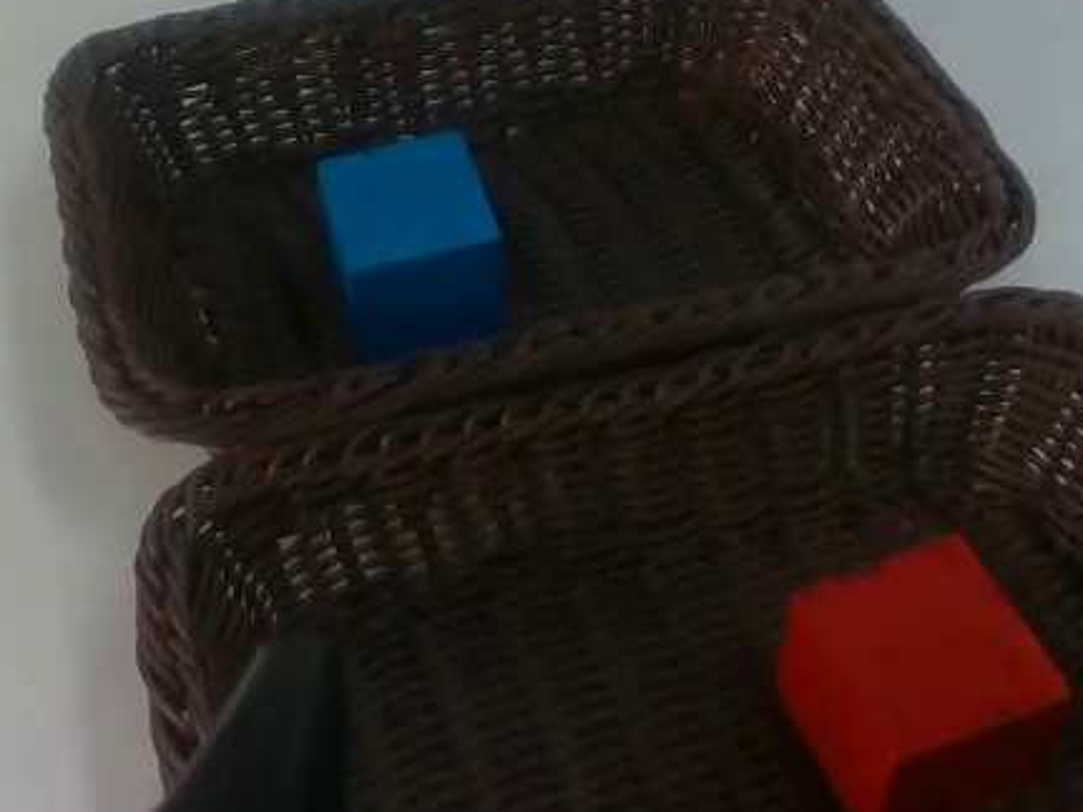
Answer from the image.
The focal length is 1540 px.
Q1. If this photo were flipped top to bottom, would the red cube at column 925, row 700 appear to the right or left of the blue cube at column 413, row 227?
A: right
B: left
A1. A

Q2. Seen by the camera, which item is not farther left, the red cube at column 925, row 700 or the blue cube at column 413, row 227?
A: the blue cube
B: the red cube
A2. B

